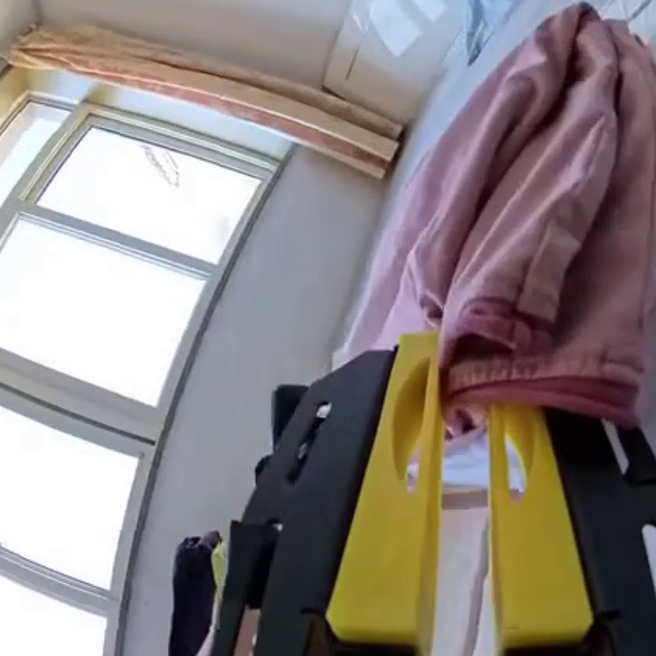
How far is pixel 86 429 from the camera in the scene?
1.863 metres

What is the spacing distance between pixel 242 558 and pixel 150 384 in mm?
2087

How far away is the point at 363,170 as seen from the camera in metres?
2.212

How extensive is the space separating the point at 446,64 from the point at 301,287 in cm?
119.2

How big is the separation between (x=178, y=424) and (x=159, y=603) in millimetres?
730

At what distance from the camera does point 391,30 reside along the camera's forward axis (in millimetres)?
1857

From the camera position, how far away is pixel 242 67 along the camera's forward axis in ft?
7.016

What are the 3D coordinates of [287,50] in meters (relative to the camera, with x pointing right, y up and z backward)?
(-0.300, 1.439, -2.119)

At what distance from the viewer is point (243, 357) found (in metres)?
1.866

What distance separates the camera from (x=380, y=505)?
74 millimetres

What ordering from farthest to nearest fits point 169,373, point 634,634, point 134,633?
point 169,373 → point 134,633 → point 634,634

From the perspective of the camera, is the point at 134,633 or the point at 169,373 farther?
the point at 169,373

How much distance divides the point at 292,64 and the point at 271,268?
1.136m

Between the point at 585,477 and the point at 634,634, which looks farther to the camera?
the point at 585,477

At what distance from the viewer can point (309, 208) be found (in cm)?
215.2

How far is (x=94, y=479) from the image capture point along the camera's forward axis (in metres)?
1.807

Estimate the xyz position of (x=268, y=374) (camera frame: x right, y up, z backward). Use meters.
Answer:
(-0.249, -0.187, -1.837)

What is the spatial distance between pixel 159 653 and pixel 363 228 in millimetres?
2090

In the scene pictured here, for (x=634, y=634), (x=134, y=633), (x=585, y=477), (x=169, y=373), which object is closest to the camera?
(x=634, y=634)

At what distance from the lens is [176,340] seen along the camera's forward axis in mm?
2074

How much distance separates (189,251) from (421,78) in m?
1.429

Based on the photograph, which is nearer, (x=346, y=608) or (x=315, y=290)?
(x=346, y=608)

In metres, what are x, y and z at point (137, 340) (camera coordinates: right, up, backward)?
(-0.913, -0.037, -2.056)
